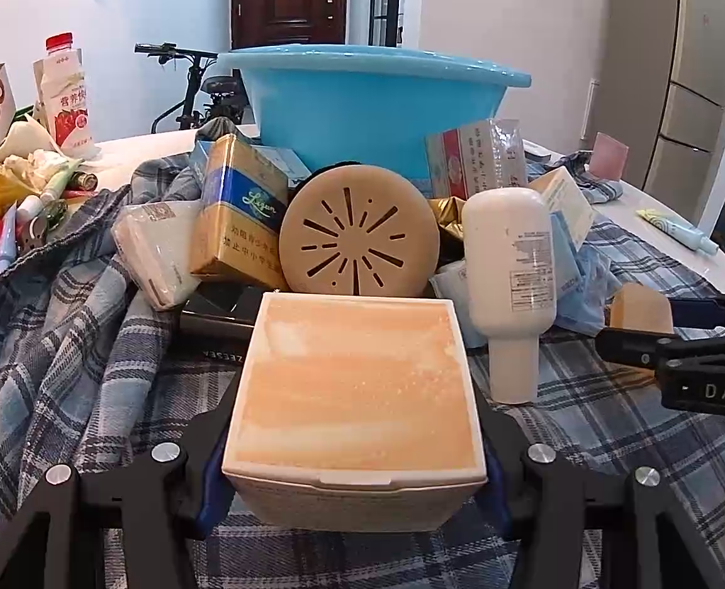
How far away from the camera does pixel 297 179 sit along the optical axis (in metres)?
0.269

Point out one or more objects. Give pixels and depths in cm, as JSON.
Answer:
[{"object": "white bottle", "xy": [512, 286], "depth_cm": 14.0}, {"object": "gold carton", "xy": [241, 210], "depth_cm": 18.4}, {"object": "cream box", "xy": [355, 392], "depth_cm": 8.8}, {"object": "plaid cloth", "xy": [37, 361], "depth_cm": 12.5}, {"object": "round tan vented case", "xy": [358, 235], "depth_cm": 18.6}, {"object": "blue basin", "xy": [377, 109], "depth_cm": 25.2}]

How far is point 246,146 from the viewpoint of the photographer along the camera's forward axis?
0.202m

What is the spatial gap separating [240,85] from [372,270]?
1873 mm

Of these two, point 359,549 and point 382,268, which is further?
point 382,268

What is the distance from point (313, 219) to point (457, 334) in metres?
0.110

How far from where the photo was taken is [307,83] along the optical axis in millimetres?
242

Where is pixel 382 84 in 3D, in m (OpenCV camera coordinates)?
(0.015, -0.141, 0.233)

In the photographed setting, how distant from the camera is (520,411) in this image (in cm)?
15.0

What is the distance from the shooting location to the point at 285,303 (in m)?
0.108

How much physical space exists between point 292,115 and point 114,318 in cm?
20.4

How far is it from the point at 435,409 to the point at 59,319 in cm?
18.8

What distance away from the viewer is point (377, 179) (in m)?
0.183

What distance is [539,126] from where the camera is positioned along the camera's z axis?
1588 millimetres

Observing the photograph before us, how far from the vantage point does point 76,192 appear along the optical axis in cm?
30.6

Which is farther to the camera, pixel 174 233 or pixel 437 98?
pixel 437 98

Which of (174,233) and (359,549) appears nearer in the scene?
(359,549)

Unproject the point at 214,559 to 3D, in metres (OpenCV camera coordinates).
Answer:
(-0.049, 0.090, 0.101)
